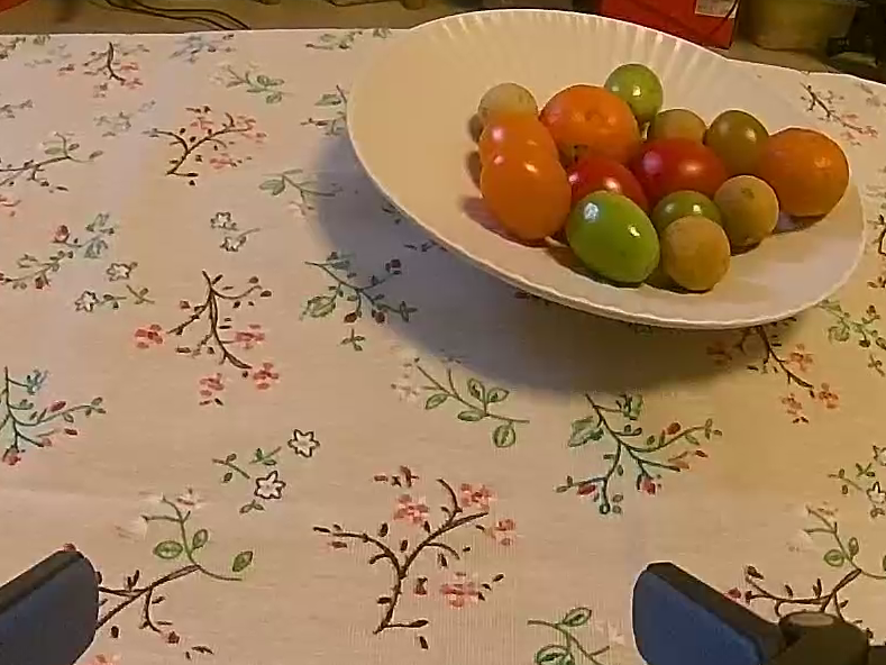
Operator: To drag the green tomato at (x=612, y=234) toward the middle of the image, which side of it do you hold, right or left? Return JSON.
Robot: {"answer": "left"}
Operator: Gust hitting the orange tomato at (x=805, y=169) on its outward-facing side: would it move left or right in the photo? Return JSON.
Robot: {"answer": "left"}
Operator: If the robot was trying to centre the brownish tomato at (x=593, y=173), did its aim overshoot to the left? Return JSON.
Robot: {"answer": "yes"}
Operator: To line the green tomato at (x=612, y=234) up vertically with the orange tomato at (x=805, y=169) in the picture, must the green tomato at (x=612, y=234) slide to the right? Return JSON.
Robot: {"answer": "yes"}
